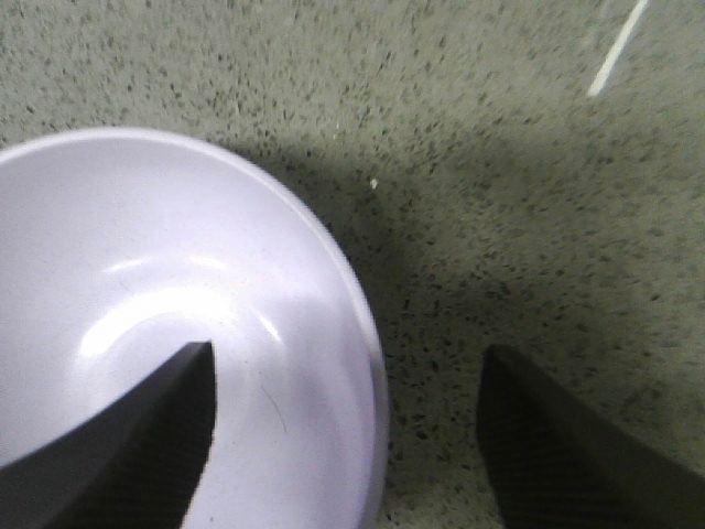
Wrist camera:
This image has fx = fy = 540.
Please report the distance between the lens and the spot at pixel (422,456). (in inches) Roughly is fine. 7
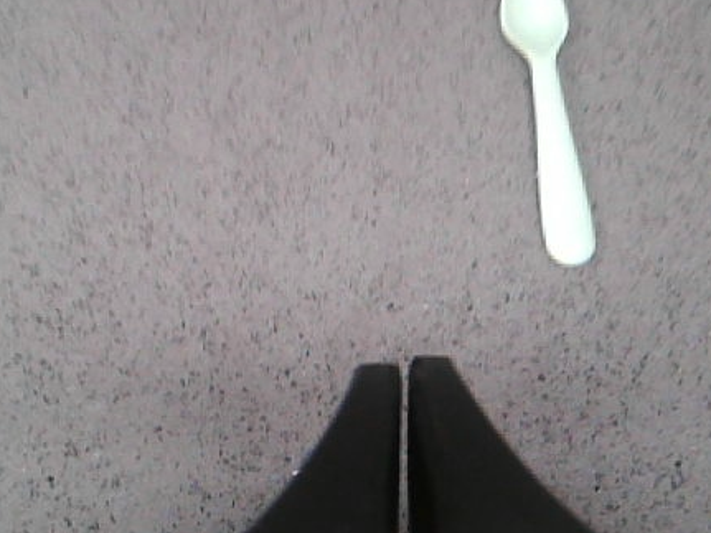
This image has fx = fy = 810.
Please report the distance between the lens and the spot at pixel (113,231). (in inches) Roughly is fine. 14
